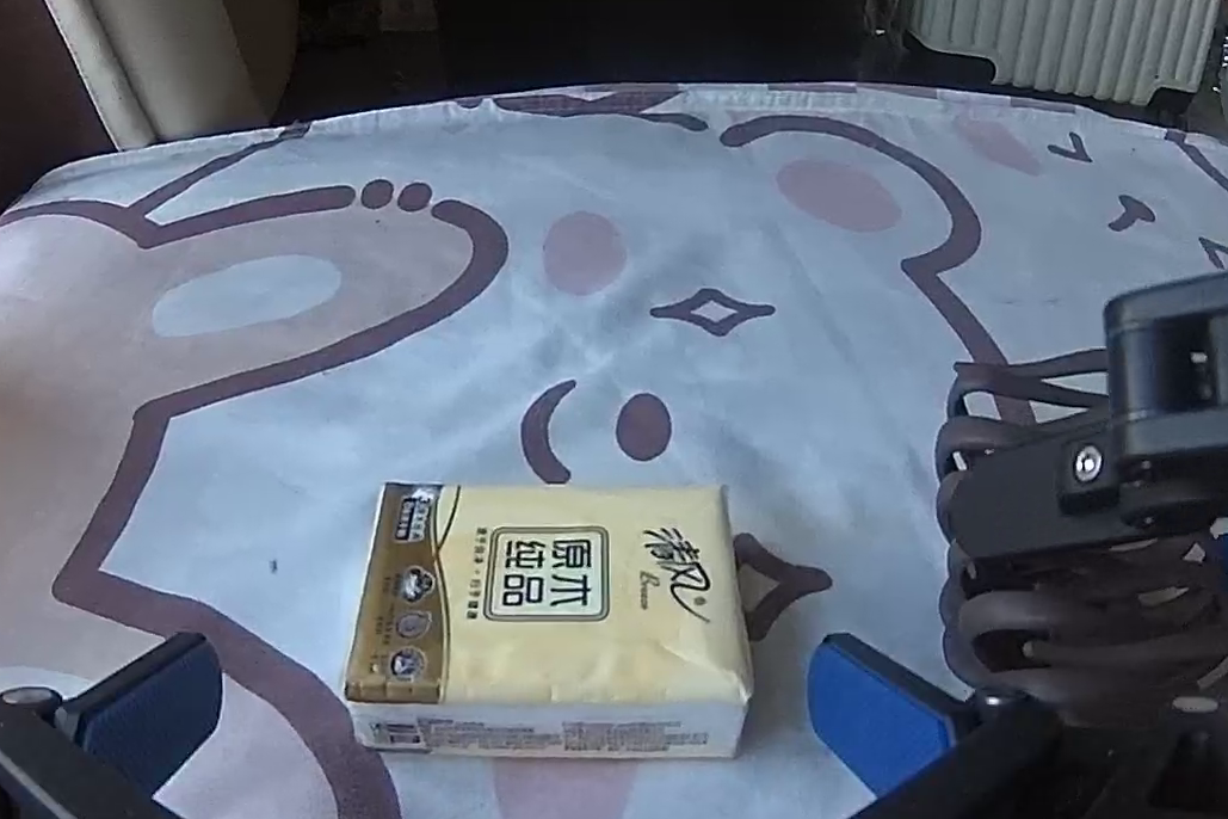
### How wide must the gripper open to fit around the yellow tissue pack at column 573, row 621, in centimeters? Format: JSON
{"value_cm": 7.2}

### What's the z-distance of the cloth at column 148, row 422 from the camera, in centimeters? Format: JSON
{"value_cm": 24.7}

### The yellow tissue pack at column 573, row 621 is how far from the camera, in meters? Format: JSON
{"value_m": 0.160}

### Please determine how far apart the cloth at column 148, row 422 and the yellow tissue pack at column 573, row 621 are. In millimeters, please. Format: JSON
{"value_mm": 152}

